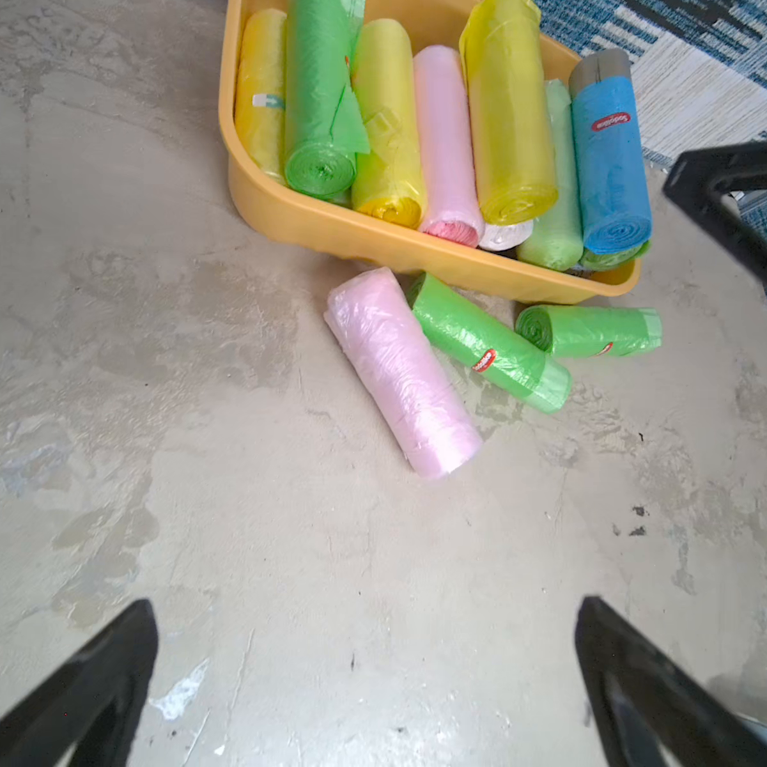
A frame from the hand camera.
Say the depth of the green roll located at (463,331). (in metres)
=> about 0.31m
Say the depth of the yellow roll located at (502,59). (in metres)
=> about 0.27m
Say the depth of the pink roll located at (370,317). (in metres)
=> about 0.27m
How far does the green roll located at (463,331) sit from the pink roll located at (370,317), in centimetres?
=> about 8cm
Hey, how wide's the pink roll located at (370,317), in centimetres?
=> about 5cm
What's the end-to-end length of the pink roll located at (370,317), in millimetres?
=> about 132mm
